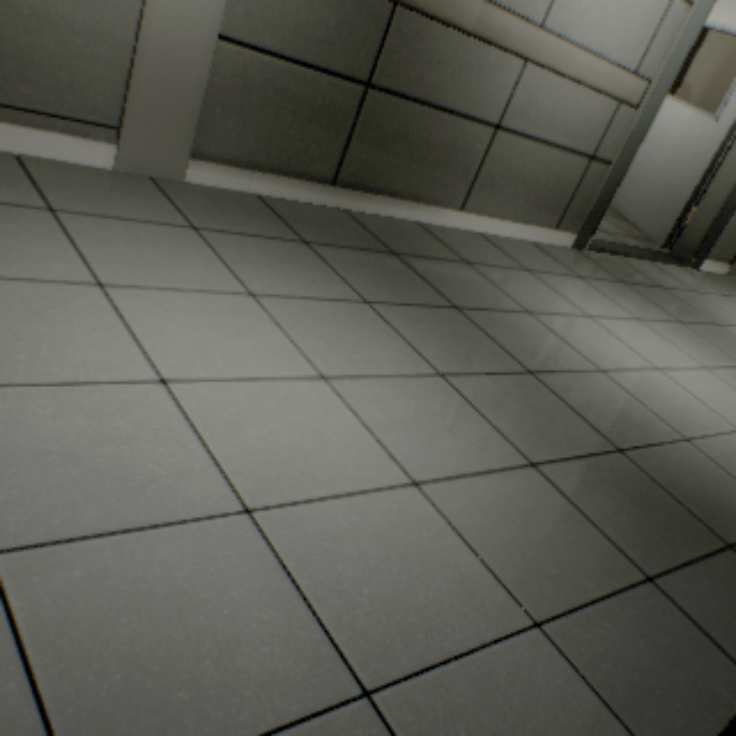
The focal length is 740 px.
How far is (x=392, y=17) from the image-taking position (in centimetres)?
342

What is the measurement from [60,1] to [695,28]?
11.8 ft

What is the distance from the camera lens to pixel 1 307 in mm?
2021

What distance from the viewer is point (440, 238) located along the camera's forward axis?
4.07 metres

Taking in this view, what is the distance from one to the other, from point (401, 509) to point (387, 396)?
0.55 m

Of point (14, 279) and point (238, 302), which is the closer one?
point (14, 279)

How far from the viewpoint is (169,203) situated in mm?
3054

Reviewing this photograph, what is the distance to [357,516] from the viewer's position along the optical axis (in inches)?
69.4

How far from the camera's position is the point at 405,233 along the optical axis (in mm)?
3899

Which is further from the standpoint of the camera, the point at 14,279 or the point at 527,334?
the point at 527,334

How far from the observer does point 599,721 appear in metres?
1.44

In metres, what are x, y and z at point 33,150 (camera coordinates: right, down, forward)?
(-1.23, -0.80, 2.96)

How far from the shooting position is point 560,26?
12.9 ft

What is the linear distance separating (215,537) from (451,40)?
9.66ft

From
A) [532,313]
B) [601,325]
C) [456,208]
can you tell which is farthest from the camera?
[456,208]

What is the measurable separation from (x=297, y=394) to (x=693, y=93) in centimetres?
681

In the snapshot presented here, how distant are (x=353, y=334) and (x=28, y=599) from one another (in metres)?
1.52

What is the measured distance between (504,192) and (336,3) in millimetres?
1596

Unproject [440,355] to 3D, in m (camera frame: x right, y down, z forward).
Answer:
(0.28, -0.04, 2.73)

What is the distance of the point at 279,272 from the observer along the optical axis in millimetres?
2859

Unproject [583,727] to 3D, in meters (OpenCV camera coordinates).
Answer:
(0.44, 0.73, 1.42)

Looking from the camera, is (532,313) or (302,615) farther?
(532,313)

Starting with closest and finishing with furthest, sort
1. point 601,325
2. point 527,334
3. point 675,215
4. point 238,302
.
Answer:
point 238,302 < point 527,334 < point 601,325 < point 675,215
